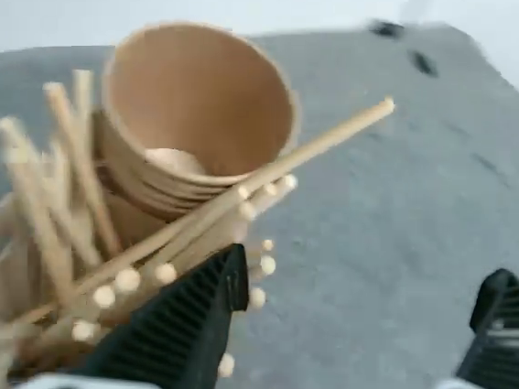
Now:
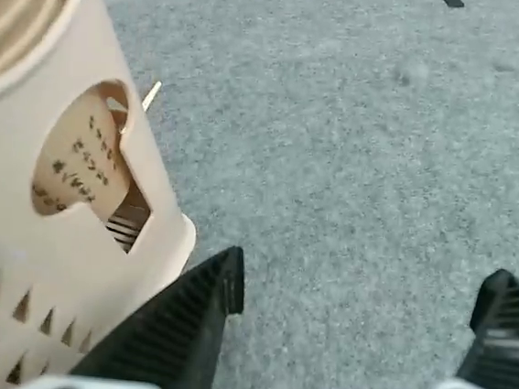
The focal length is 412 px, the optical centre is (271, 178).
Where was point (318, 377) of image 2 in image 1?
[290, 352]
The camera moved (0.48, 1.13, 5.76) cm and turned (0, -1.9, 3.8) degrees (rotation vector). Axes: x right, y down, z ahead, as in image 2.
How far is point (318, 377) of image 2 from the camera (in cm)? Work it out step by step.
In image 1: (290, 352)
Lens distortion: small
Corrected for the turn = (290, 352) rotated by (0, 1.9, -3.8) degrees = (315, 350)
Disparity in y = 350 - 377 = -27 px
Pixels from centre = 350 - 178 = 172 px
Depth = (focal length × move down - pixels from centre × move ahead) / disparity = (412 × 1.13 - 172 × 5.76) / (-27) = (465.56 - 990.72) / (-27) = -525.16 / (-27) = 19.5 cm
